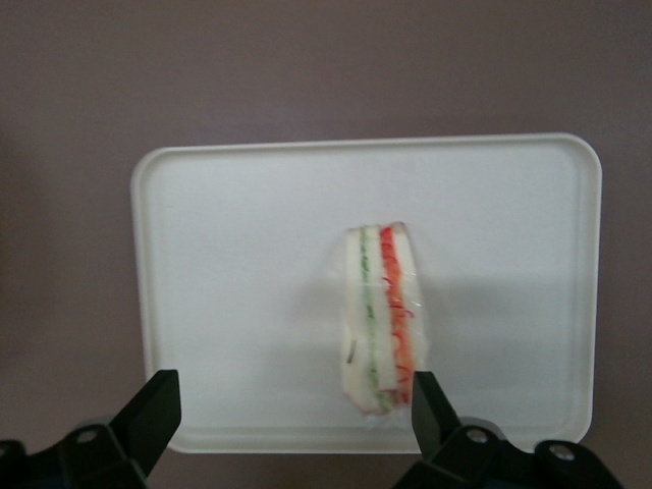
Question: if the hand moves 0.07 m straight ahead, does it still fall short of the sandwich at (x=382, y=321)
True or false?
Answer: true

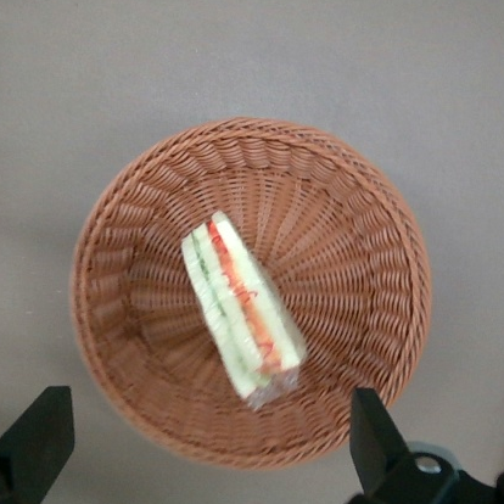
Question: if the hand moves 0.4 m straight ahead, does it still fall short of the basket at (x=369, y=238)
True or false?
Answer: false

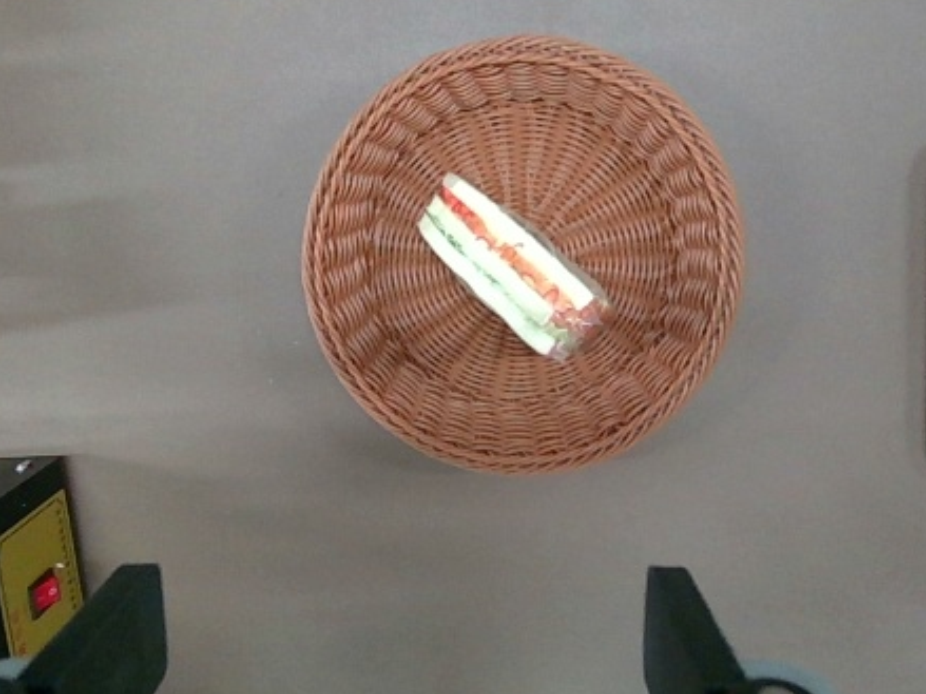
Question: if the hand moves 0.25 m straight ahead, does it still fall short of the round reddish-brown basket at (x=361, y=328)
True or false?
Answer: true

